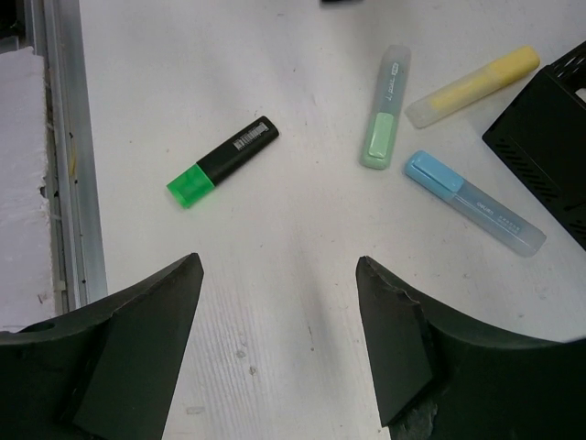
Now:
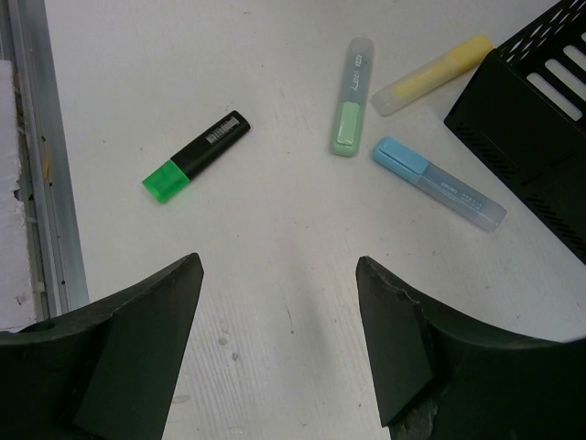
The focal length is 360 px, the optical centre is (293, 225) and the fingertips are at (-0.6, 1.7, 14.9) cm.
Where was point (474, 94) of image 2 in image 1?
[518, 111]
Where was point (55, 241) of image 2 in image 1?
[78, 240]
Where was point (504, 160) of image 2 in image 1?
[547, 182]
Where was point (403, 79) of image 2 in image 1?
[441, 90]
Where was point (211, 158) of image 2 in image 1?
[237, 164]
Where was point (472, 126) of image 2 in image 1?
[514, 144]
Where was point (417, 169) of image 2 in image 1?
[452, 186]
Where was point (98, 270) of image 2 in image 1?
[119, 271]
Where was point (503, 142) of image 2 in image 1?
[547, 163]
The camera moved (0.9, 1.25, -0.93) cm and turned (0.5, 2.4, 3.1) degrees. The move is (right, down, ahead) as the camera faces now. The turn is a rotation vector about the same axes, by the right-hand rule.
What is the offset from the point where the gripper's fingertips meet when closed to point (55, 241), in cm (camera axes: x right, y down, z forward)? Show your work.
In image 1: (78, 240)
Lens distortion: small
Without the rotation = (78, 240) rotated by (-0.5, -2.4, -3.1) degrees = (58, 256)
Disparity in y = 256 - 241 = 15 px
Pixels from centre = 256 - 225 = 31 px
Depth = (focal length * move down - pixels from centre * move ahead) / disparity = (360 * 1.25 - 31 * (-0.93)) / 15 = (450 - (-28.83)) / 15 = 478.83 / 15 = 31.9 cm
Right of the camera: about -21.4 cm
Down from the camera: about 1.5 cm
Offset = (right, down, depth) - fingertips = (-21.4, 1.5, 31.9) - (-0.6, 1.7, 14.9) = (-20.8, -0.2, 17.0) cm
Would the fingertips close on that exact spot? no
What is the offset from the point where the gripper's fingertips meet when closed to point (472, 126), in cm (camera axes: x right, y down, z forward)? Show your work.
In image 1: (514, 144)
Lens distortion: small
Without the rotation = (514, 144) rotated by (-0.5, -2.4, -3.1) degrees = (489, 138)
Disparity in x = 489 - 472 = 17 px
Pixels from centre = 489 - 293 = 196 px
Depth = (focal length * move right - pixels from centre * move ahead) / disparity = (360 * 0.9 - 196 * (-0.93)) / 17 = (324 - (-182.28)) / 17 = 506.28 / 17 = 29.8 cm
Right of the camera: about 15.0 cm
Down from the camera: about -8.2 cm
Offset = (right, down, depth) - fingertips = (15.0, -8.2, 29.8) - (-0.6, 1.7, 14.9) = (15.6, -9.9, 14.9) cm
Would the fingertips close on that exact spot? no
